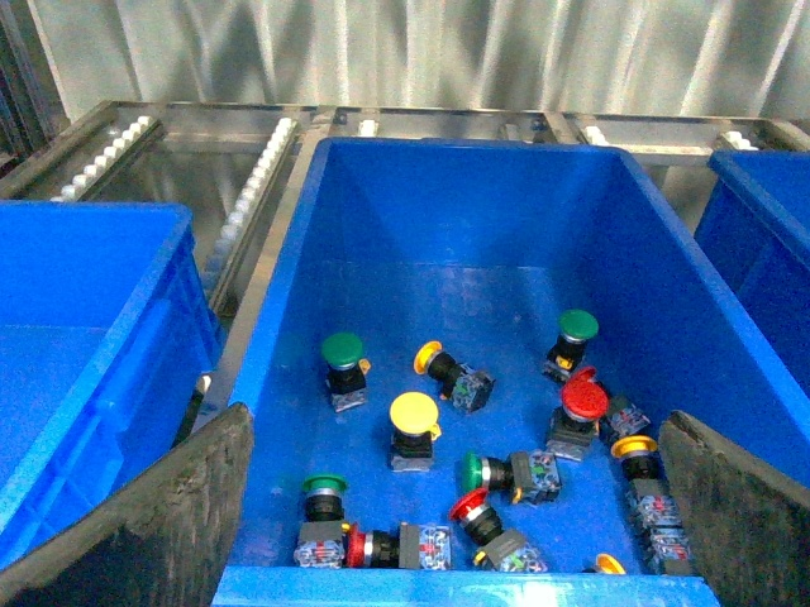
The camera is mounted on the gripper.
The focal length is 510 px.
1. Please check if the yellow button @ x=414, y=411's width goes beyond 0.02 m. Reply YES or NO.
YES
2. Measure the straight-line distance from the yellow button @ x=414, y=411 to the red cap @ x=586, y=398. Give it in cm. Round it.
Around 15 cm.
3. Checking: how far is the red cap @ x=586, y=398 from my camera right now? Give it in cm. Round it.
Somewhere near 43 cm.
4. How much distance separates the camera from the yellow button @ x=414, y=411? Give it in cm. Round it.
Estimated at 43 cm.
